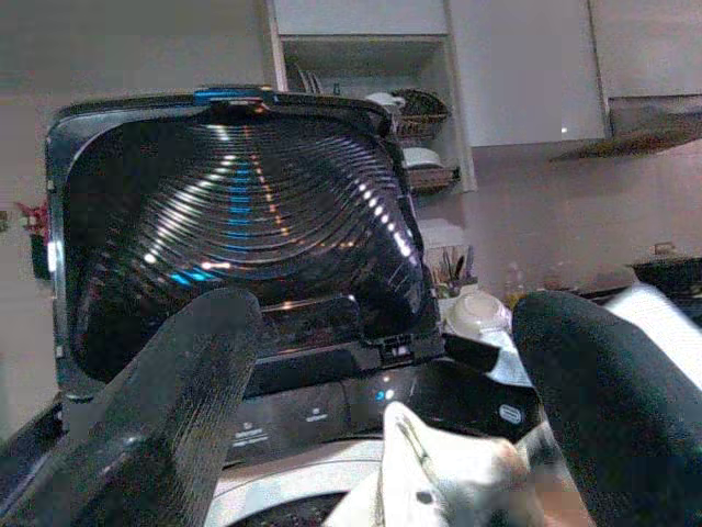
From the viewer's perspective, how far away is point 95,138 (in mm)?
480

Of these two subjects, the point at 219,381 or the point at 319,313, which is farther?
the point at 319,313

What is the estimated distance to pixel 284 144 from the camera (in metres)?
0.541

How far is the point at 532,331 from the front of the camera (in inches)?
3.81

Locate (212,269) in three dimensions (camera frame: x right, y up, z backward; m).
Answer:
(-0.155, -0.006, -0.486)

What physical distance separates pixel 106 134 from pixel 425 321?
1.380ft

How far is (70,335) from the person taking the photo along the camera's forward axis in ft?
1.488

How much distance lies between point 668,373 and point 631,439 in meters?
0.012

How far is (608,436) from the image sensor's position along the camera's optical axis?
0.227 feet

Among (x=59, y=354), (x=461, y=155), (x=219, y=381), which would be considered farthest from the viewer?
(x=461, y=155)

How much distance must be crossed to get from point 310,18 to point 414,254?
81.1 centimetres

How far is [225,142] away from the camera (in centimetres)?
52.0

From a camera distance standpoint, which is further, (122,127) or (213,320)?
(122,127)

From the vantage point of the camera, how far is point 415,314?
1.791 feet

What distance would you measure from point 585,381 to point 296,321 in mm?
460

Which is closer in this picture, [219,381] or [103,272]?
[219,381]

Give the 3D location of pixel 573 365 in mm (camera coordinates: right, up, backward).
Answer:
(39, -18, -80)

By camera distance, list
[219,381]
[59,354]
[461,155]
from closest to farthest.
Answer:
[219,381] < [59,354] < [461,155]

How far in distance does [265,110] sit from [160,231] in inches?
7.63

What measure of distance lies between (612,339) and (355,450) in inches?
19.23

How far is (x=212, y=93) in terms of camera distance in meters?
0.522

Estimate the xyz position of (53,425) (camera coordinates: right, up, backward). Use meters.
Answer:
(-0.294, -0.157, -0.433)

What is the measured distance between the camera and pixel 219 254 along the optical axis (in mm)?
492
